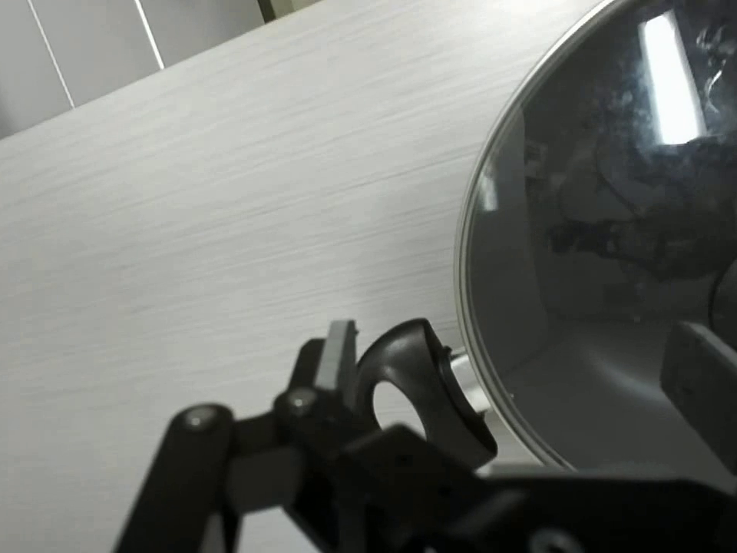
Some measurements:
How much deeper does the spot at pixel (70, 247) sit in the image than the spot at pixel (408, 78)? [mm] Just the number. 139
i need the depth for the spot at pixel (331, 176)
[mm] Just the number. 370
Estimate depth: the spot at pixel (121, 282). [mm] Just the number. 464
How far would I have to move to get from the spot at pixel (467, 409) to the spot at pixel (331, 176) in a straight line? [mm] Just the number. 178
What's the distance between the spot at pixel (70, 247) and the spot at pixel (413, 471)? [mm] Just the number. 460
